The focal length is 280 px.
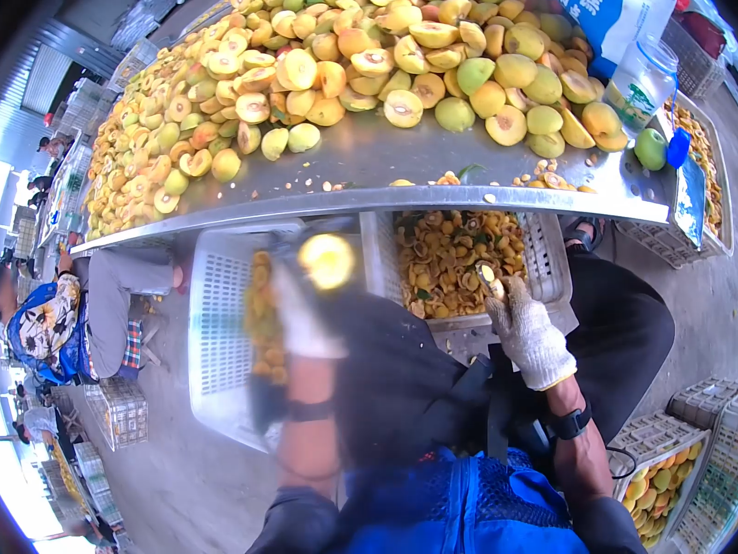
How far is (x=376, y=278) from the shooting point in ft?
1.677

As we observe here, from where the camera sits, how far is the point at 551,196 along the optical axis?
10.81 inches

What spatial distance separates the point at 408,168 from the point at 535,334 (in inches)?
10.86

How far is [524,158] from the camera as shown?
0.333 metres

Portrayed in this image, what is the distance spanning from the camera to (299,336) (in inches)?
10.24

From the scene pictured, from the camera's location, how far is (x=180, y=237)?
3.571 feet

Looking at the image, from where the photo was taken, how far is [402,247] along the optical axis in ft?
2.331

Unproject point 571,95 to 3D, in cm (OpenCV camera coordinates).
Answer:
(29.1, -26.8, 26.8)

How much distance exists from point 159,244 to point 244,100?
3.290 feet

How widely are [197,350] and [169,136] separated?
1.733 ft

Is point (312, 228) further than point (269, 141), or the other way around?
point (269, 141)

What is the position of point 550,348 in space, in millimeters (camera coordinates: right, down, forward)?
(210, 82, 273)

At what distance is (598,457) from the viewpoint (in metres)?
0.210

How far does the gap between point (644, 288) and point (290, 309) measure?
484 millimetres

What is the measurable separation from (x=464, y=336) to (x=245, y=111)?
699 millimetres

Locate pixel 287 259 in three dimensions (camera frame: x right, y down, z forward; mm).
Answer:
(-72, -16, 243)

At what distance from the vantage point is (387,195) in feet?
1.058

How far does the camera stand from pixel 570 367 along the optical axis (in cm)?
26.0

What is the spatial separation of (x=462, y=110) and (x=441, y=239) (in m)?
0.377
